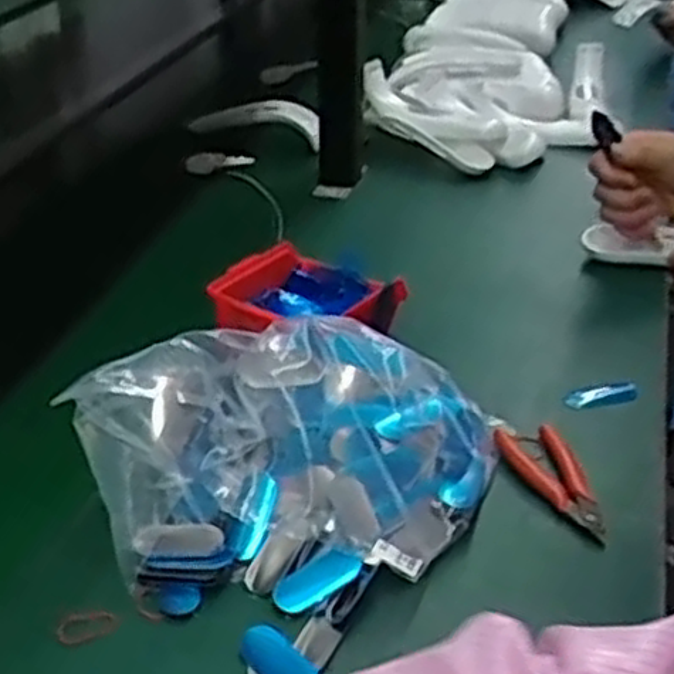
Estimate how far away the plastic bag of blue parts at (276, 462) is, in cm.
64.3
